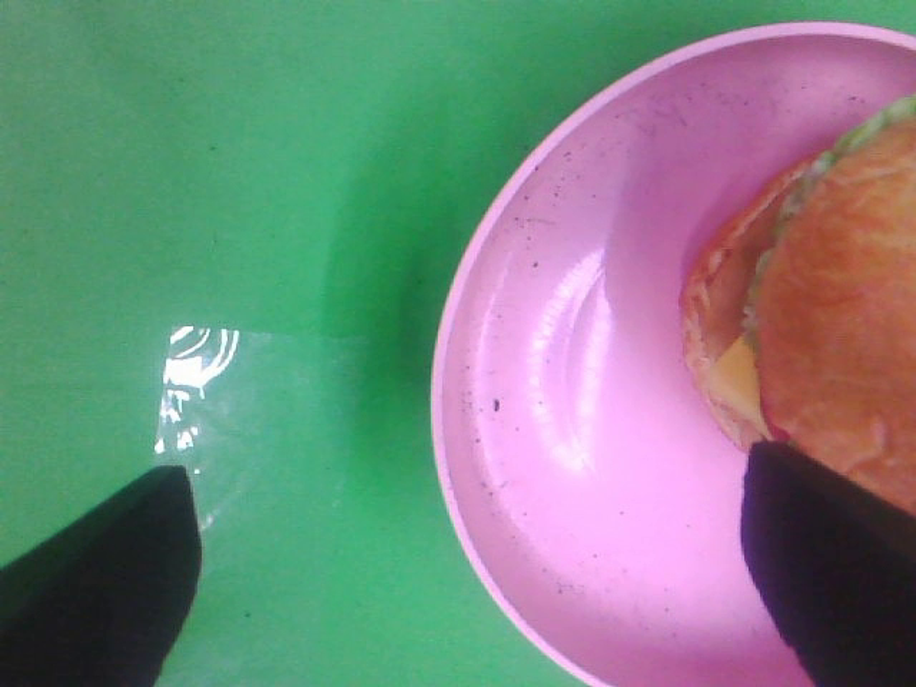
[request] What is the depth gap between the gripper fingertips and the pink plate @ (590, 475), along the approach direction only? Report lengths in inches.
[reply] approximately 3.9 inches
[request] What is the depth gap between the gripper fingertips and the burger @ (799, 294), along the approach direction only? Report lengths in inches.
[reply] approximately 2.2 inches
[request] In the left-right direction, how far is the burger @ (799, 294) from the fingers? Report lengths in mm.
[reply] 72 millimetres to the right
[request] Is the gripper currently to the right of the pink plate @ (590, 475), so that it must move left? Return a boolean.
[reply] false
